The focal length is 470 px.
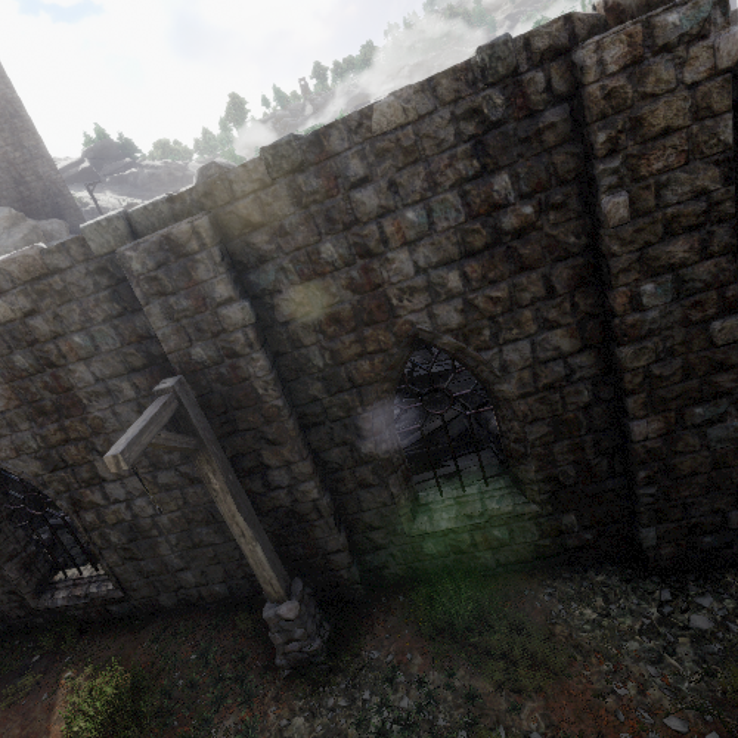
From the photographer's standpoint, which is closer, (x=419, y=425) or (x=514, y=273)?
(x=514, y=273)

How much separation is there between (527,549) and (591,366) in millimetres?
3194

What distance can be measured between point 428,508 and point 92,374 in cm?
560

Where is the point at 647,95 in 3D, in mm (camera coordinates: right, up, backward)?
(2724, 2703, -4721)

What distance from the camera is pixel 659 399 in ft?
20.0

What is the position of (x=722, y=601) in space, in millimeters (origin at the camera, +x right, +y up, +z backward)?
(4718, -3104, -6718)

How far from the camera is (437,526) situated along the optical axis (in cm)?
761

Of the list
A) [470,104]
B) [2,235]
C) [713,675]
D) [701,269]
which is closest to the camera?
[470,104]

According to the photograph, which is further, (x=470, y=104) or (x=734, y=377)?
(x=734, y=377)

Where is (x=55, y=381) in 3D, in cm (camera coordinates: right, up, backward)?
(-479, -18, -695)

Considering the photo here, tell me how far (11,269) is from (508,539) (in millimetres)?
8248

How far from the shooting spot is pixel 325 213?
18.4 feet

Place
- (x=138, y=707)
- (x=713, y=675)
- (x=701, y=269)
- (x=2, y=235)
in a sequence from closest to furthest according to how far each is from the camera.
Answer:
(x=701, y=269) < (x=713, y=675) < (x=138, y=707) < (x=2, y=235)

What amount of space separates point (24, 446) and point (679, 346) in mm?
9552

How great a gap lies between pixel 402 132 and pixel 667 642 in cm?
713

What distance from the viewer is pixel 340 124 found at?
5.20 meters

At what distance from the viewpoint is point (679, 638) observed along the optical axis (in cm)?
640

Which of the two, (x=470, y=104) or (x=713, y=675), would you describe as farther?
(x=713, y=675)

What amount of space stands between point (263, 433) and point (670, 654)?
19.4 ft

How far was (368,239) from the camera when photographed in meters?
5.74

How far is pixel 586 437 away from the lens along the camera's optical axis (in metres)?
6.73

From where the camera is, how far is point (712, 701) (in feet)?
18.1

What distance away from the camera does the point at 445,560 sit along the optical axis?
7885 mm
